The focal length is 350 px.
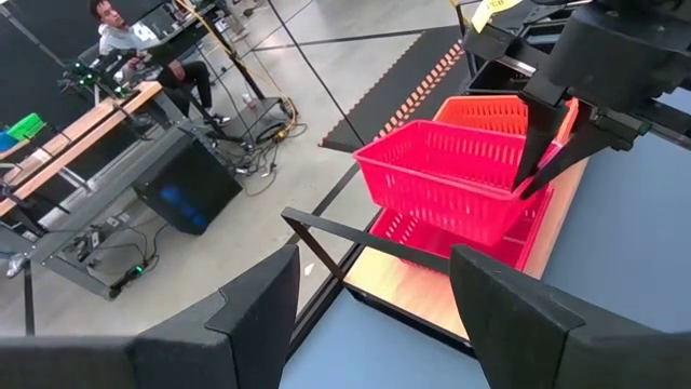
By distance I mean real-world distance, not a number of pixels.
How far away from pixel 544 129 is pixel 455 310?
0.648ft

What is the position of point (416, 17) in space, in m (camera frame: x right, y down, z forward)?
(0.689, -1.821, 3.518)

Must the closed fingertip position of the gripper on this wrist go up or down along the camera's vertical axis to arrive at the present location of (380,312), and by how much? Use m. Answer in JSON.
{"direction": "down", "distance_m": 0.124}

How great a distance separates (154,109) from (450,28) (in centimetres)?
244.1

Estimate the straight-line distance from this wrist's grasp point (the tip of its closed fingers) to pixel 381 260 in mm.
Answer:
327

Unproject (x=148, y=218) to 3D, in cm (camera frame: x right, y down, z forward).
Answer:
(-172.5, 18.2, 299.8)

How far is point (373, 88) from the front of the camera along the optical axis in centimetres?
284.3

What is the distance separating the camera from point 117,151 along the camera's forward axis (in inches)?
112.10

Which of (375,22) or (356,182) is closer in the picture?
(356,182)

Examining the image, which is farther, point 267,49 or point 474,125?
point 267,49

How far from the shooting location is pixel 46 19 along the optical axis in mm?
2892

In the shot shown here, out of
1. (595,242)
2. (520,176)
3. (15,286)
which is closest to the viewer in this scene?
(520,176)

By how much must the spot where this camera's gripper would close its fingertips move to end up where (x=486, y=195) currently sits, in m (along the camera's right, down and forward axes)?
(0.090, -0.021, 0.143)

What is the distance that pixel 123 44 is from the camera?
2.47 m

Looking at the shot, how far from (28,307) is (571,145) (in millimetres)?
4226

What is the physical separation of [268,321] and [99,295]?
3220 millimetres

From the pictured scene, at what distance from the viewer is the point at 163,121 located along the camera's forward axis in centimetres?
261.2

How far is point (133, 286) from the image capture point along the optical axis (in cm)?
250.8

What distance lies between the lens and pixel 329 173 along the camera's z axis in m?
2.36

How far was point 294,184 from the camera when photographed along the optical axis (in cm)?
245.6

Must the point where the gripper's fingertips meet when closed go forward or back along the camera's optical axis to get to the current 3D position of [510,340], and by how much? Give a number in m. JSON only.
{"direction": "back", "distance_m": 0.035}

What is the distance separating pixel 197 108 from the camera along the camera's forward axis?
3189mm

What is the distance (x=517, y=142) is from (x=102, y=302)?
10.174ft

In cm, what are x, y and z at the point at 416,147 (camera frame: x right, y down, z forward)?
(7.6, -5.6, 39.1)

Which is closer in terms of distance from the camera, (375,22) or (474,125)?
(474,125)

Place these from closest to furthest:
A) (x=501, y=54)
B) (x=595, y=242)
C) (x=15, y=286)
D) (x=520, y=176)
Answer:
(x=501, y=54) → (x=520, y=176) → (x=595, y=242) → (x=15, y=286)

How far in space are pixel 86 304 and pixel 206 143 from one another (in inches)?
61.64
